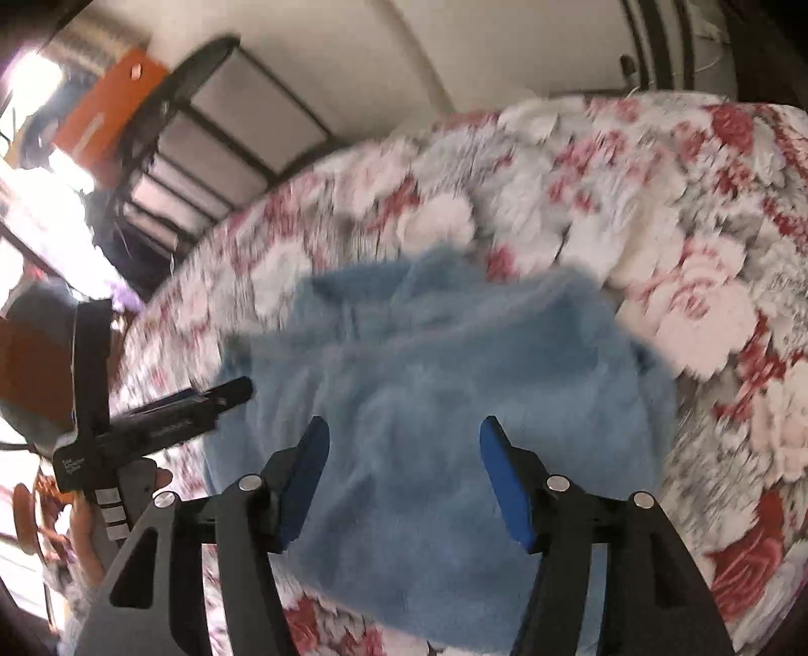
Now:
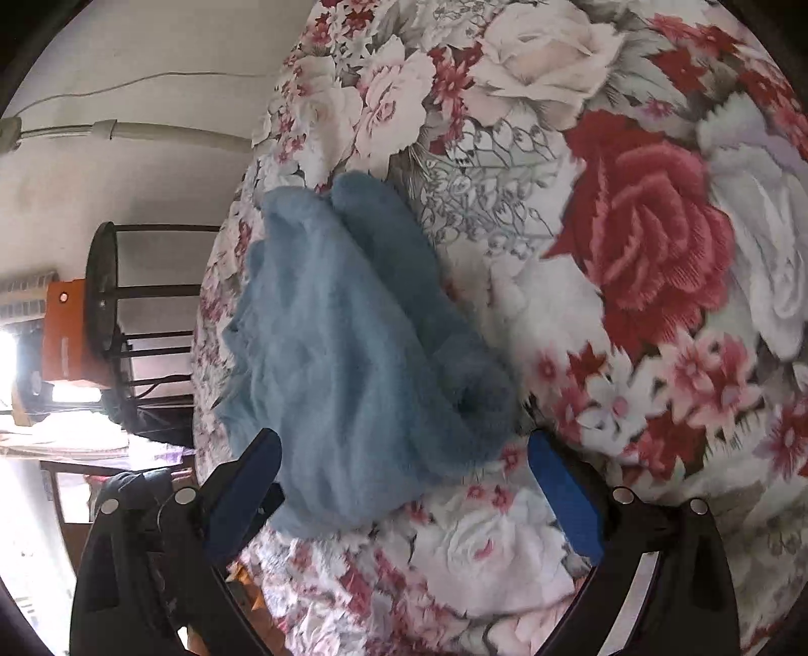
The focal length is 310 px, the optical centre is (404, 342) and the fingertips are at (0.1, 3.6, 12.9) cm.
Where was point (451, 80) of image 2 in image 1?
[757, 369]
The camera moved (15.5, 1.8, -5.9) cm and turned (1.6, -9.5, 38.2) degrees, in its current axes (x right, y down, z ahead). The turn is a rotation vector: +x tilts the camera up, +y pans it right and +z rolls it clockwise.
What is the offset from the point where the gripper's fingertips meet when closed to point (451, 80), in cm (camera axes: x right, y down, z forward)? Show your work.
Same point in image 1: (757, 369)
Lens distortion: too large to triangulate
Estimated depth ≈ 11.4 cm
Right of the camera ≈ 2.4 cm
Down from the camera ≈ -13.3 cm
From the fingertips = (right, down, depth) − fingertips = (2.4, -13.3, 11.4) − (0.1, 3.6, 12.9) = (2.3, -16.9, -1.5) cm
Would the fingertips close on that exact spot? no
